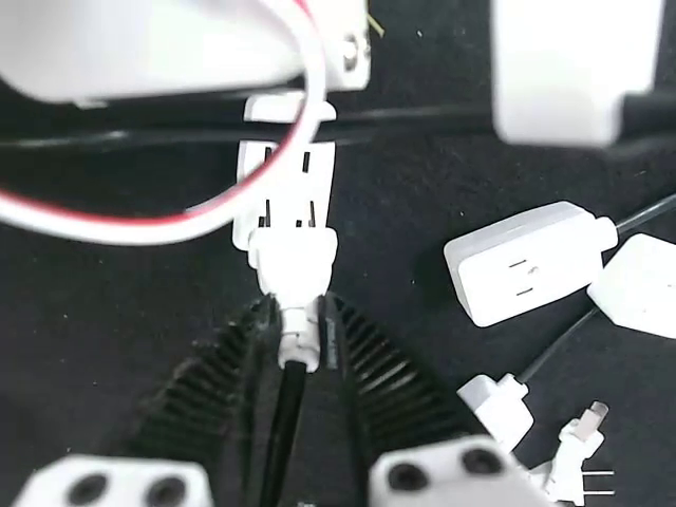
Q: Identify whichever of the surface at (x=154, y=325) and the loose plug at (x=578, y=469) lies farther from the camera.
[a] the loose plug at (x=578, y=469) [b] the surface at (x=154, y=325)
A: [a] the loose plug at (x=578, y=469)
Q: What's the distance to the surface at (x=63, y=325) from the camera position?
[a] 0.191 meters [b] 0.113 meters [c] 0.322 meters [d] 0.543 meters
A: [a] 0.191 meters
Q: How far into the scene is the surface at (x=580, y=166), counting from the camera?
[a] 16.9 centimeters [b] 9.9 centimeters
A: [a] 16.9 centimeters
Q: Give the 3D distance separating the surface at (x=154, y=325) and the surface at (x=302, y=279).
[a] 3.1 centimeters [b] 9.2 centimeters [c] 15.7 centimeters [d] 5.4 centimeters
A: [b] 9.2 centimeters
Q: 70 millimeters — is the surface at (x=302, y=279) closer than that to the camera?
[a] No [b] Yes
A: [a] No
